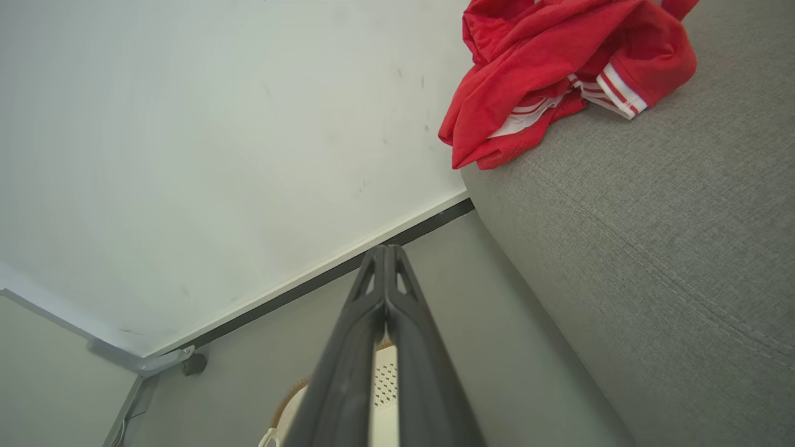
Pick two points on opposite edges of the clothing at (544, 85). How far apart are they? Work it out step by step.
Real span ≈ 19.9 cm
Edges: (459, 85), (682, 85)
Span in the image = 682 − 459 = 223 px
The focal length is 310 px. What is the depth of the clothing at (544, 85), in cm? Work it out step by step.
Depth = focal length × real span / span in the image = 310 × 19.9 / 223 = 27.7 cm
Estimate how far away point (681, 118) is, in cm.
21.9
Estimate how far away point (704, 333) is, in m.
0.167
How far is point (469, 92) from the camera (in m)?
0.328
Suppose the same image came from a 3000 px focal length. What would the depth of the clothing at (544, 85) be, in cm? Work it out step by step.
Depth = focal length × real span / span in the image = 3000 × 19.9 / 223 = 267.7 cm
